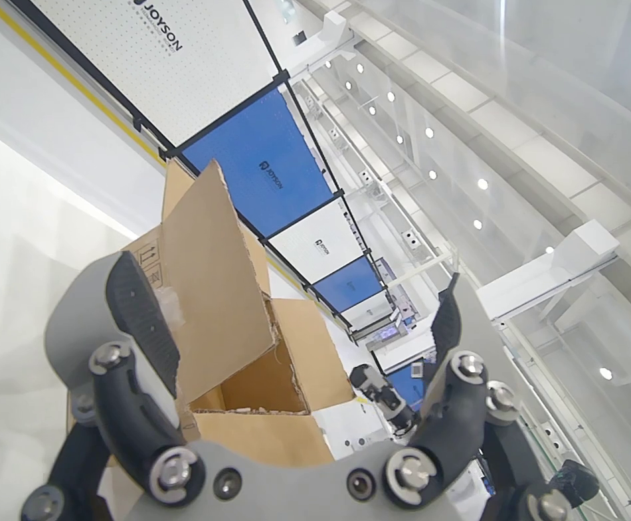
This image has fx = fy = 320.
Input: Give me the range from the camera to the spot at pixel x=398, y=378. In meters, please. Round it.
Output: 6.4
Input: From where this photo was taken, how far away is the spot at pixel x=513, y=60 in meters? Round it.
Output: 4.9
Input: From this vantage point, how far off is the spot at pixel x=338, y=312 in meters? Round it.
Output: 5.5
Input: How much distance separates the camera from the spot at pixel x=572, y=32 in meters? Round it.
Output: 4.0
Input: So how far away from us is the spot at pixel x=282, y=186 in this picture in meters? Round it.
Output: 3.2
